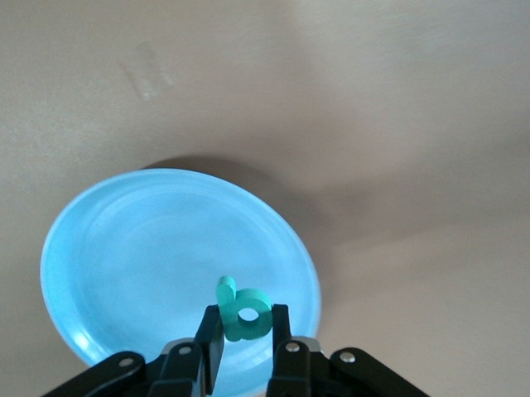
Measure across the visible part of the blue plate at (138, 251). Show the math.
Real span ≈ 18.2 cm
Edge pixels: (41, 281), (301, 242)
Apparent span = √((301 − 41)² + (281 − 242)²) = 263 px
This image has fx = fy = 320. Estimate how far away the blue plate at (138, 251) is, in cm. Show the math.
Depth = focal length × real span / apparent span = 320 × 18.2 / 263 = 22.1 cm
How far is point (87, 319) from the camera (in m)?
0.245
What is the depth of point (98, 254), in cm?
23.3
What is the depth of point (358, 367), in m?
0.104
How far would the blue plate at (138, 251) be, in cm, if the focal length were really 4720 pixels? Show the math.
Depth = focal length × real span / apparent span = 4720 × 18.2 / 263 = 326.6 cm
